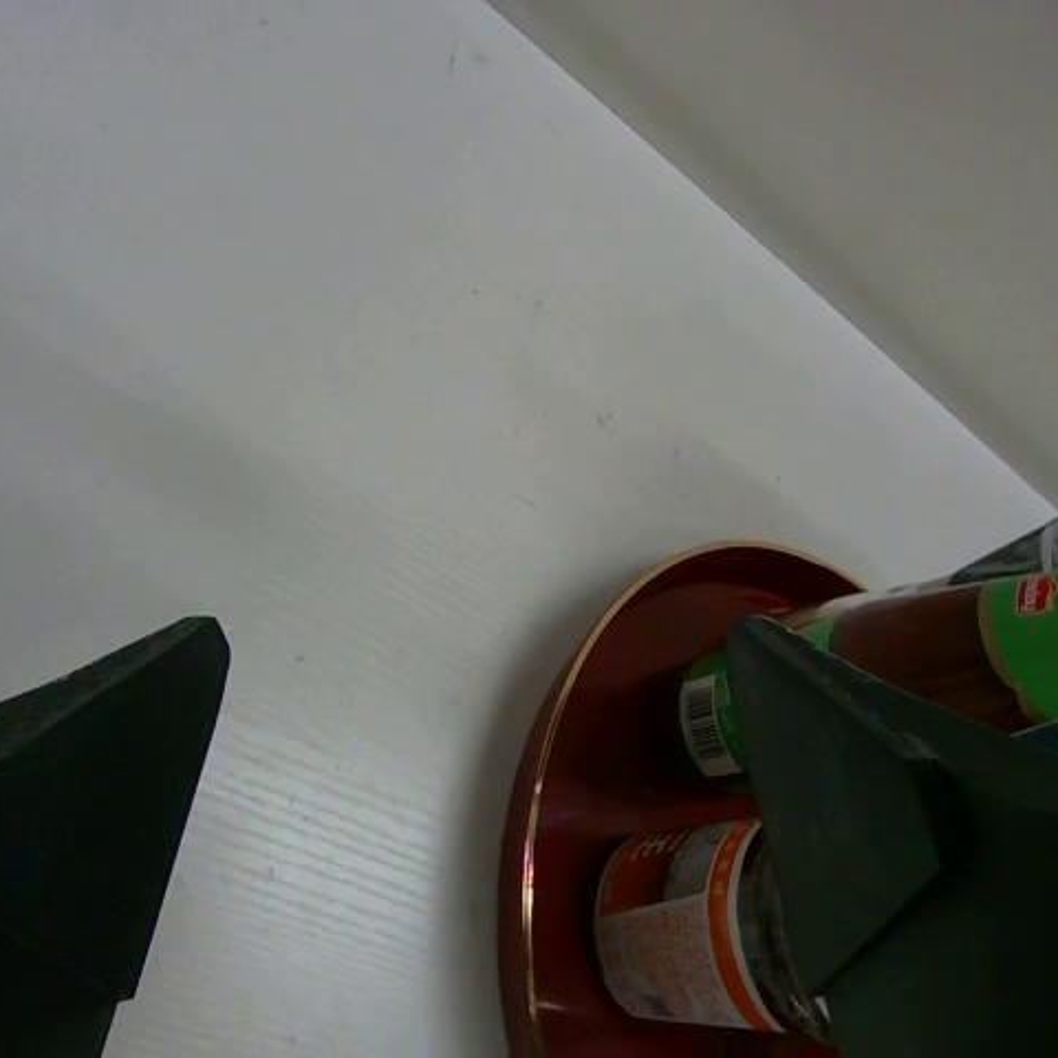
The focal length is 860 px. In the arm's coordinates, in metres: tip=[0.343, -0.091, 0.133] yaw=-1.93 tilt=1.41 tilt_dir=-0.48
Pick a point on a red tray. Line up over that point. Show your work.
Red tray: at (600, 776)
Spot straight below the gripper: (229, 768)
Gap right in the image ≈ 0.129 m
Gap up in the image ≈ 0.012 m
Image right, in the arm's axes = (cos(yaw), sin(yaw)) = (cos(-1.93), sin(-1.93)) = (-0.352, -0.936)
Image up, in the arm's axes = (-sin(yaw), cos(yaw)) = (0.936, -0.352)
Move = gap right × image right + gap up × image up = 0.129 × (-0.352, -0.936) + 0.012 × (0.936, -0.352) = (-0.034, -0.125) m
Goal = tip + move = (0.343, -0.091) + (-0.034, -0.125) = (0.309, -0.216) m
Distance to move = √((-0.034)² + (-0.125)²) = 0.130 m
Lined up before moving (within 0.02 m)? 0.130 ≥ 0.02, so no
